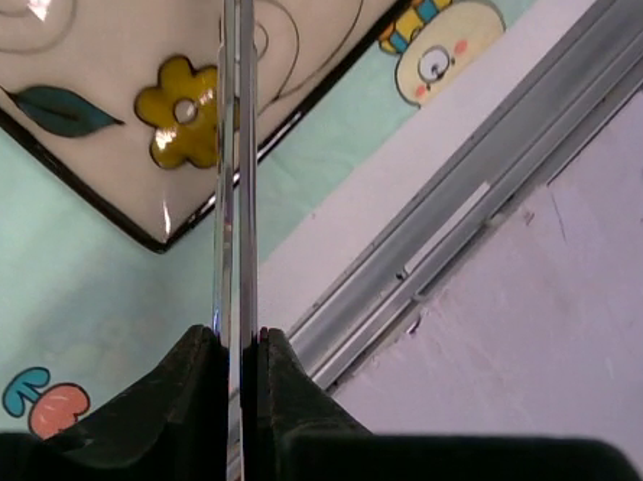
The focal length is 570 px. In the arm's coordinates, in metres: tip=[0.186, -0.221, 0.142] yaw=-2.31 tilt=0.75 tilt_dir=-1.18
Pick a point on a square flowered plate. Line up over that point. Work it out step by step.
Square flowered plate: pixel (74, 29)
Spot straight below the gripper: (145, 255)
Gap right in the image: about -0.027 m
Gap up in the image: about 0.097 m
Image right, in the arm's axes = (cos(yaw), sin(yaw)) = (cos(-2.31), sin(-2.31)) = (-0.674, -0.739)
Image up, in the arm's axes = (-sin(yaw), cos(yaw)) = (0.739, -0.674)
Move = gap right * image right + gap up * image up = -0.027 * (-0.674, -0.739) + 0.097 * (0.739, -0.674) = (0.090, -0.045) m
Goal = tip + move = (0.186, -0.221) + (0.090, -0.045) = (0.276, -0.266) m
Length of the move = sqrt(0.090^2 + (-0.045)^2) = 0.101 m
Lined up to begin with (within 0.02 m)? 0.101 >= 0.02, so no
